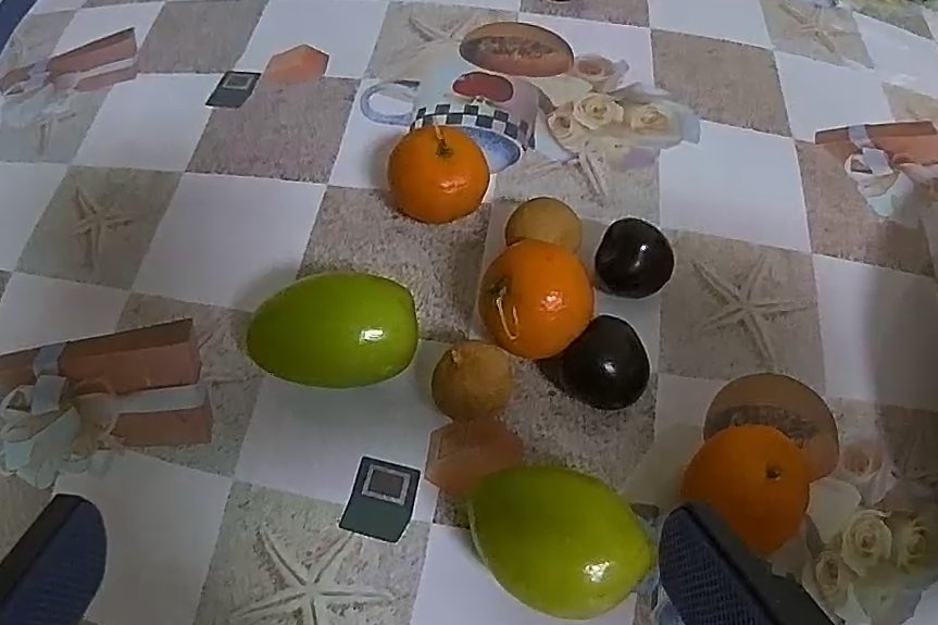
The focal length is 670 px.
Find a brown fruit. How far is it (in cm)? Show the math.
Location: (471, 380)
Edge pixels: (430, 380), (513, 380)
Size in the image = 513 − 430 = 83 px
True size ≈ 2.5 cm
Distance from the camera = focal length × true size ÷ size in the image = 670 × 2.5 ÷ 83 = 20.2 cm
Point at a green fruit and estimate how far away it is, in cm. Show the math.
Location: (332, 330)
Edge pixels: (248, 330), (417, 330)
Size in the image = 417 − 248 = 169 px
True size ≈ 5.4 cm
Distance from the camera = focal length × true size ÷ size in the image = 670 × 5.4 ÷ 169 = 21.4 cm
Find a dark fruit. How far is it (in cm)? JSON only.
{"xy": [634, 258], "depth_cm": 21.2}
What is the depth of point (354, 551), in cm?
19.5
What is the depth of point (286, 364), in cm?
20.6
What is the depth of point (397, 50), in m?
0.30
